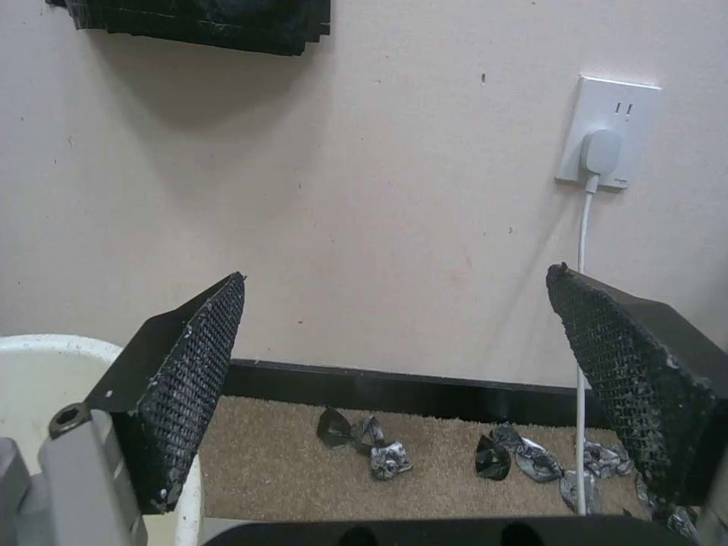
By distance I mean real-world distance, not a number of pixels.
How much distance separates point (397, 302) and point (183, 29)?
34.0 centimetres

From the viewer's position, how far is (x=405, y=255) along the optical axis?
0.486 m

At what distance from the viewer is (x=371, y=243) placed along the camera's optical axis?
1.577 feet

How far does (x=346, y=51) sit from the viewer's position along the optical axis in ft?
1.304

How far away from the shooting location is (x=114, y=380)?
0.268ft

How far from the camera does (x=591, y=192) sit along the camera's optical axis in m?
0.430

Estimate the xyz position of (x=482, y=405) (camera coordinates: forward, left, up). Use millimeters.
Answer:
(563, -182, -154)

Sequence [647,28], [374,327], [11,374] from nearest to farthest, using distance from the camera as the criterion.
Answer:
[11,374] → [647,28] → [374,327]

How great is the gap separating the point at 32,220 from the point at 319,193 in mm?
388

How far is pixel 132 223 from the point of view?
48.2 cm

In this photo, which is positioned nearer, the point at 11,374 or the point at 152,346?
the point at 152,346

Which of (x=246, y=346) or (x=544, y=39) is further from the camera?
(x=246, y=346)

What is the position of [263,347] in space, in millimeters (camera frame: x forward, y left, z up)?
(552, 152, -86)

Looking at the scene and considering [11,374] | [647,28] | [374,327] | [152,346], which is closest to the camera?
[152,346]

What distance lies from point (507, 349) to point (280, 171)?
1.212 feet

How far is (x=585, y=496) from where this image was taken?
498mm

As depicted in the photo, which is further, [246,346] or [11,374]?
[246,346]

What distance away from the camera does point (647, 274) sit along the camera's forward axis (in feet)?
1.581

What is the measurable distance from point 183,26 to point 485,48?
0.978 feet

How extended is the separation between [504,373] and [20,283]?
714 mm

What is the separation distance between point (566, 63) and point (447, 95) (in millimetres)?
128

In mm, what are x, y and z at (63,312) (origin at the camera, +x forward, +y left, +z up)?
(538, 446, -46)

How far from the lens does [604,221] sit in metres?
0.458
